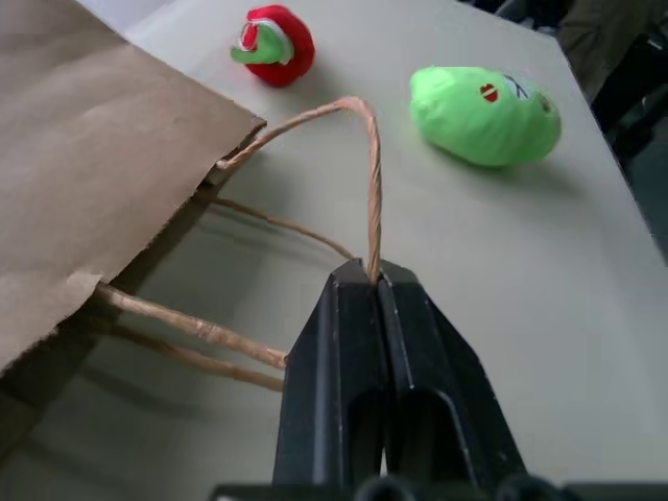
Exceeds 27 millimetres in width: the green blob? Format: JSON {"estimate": true}
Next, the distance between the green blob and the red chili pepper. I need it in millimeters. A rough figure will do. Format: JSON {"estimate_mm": 128}
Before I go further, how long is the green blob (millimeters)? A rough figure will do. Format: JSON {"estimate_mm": 91}
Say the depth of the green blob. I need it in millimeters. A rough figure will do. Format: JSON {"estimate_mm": 238}
